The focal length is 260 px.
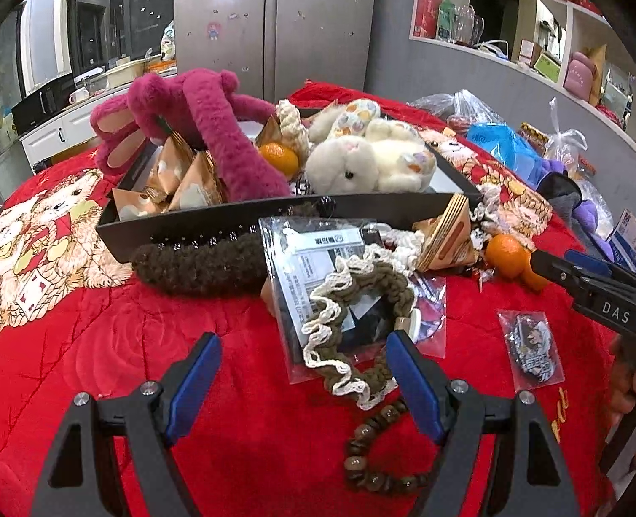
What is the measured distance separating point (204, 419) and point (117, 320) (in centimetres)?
8.8

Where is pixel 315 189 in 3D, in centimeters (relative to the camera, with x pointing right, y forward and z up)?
(-0.1, 18.2, 5.0)

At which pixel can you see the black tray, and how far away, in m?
(176, 231), 0.149 m

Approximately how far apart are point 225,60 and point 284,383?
1212 mm

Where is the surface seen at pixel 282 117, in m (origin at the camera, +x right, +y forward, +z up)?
(-0.029, 0.197, 0.120)

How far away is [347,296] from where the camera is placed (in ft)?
0.376

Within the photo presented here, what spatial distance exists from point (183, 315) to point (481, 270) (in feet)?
0.717

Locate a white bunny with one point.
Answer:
(370, 160)

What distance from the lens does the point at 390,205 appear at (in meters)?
0.176

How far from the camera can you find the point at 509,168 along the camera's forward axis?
30.5 centimetres

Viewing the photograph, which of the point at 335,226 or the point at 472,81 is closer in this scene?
the point at 335,226

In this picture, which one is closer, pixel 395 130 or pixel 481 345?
pixel 481 345

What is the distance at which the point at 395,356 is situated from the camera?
102mm

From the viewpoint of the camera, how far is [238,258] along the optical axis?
13.5 cm

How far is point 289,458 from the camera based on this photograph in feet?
0.302

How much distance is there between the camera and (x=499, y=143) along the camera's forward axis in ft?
1.093

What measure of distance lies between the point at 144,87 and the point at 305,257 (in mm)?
165

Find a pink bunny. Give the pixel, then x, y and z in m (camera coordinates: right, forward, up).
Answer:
(210,122), at (-0.067, 0.138, 0.087)

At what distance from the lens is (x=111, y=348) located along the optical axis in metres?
0.113

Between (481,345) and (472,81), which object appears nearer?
(481,345)
